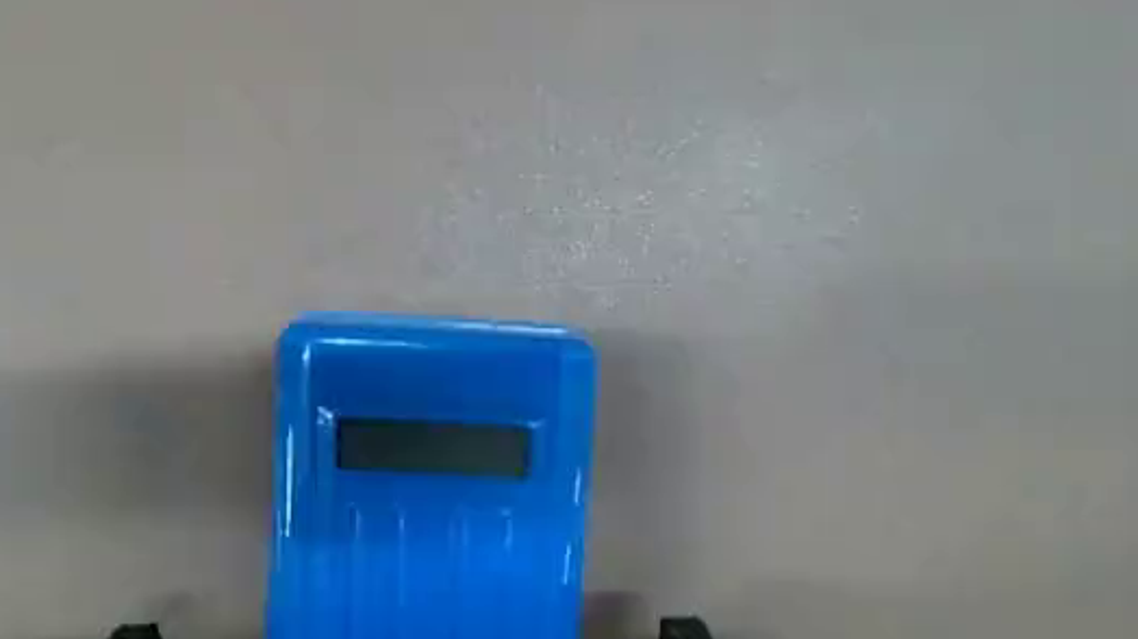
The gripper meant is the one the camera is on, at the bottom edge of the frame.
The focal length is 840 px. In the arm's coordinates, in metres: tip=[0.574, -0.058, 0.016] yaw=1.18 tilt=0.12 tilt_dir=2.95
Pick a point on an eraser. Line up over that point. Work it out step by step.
Eraser: pixel (428, 590)
Going straight down, the gripper lands at: (419, 626)
Gap right in the image ≈ 0.004 m
Gap up in the image ≈ 0.015 m
Image right, in the arm's axes = (cos(yaw), sin(yaw)) = (cos(1.18), sin(1.18)) = (0.381, 0.925)
Image up, in the arm's axes = (-sin(yaw), cos(yaw)) = (-0.925, 0.381)
Move = gap right · image right + gap up · image up = 0.004 · (0.381, 0.925) + 0.015 · (-0.925, 0.381) = (-0.012, 0.009) m
Goal = tip + move = (0.574, -0.058) + (-0.012, 0.009) = (0.562, -0.049) m
Length of the move = √((-0.012)² + 0.009²) = 0.015 m
Lined up before moving (within 0.02 m)? 0.015 < 0.02, so yes
